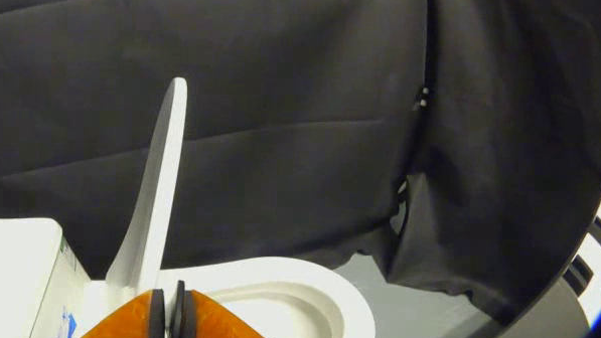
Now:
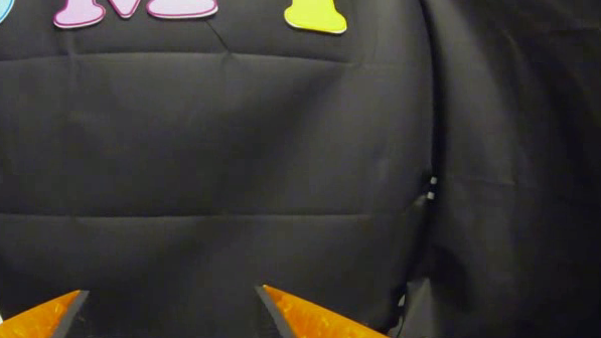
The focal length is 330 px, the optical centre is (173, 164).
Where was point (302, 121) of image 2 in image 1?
[331, 46]
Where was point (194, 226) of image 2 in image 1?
[250, 142]
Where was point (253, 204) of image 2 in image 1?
[295, 119]
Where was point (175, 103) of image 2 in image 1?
[227, 34]
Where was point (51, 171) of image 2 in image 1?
[115, 111]
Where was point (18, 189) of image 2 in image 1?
[82, 135]
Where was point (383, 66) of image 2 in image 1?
[391, 0]
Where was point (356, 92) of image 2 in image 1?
[371, 21]
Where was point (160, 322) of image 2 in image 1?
[224, 228]
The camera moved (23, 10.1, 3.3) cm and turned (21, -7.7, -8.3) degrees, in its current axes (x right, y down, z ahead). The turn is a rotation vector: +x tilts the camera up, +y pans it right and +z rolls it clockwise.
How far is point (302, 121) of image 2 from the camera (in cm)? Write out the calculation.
In image 1: (331, 46)
Lens distortion: too large to triangulate
Depth by eye ≈ 66.8 cm
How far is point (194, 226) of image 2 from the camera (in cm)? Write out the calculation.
In image 1: (250, 142)
Lens distortion: too large to triangulate
Depth by eye ≈ 68.2 cm
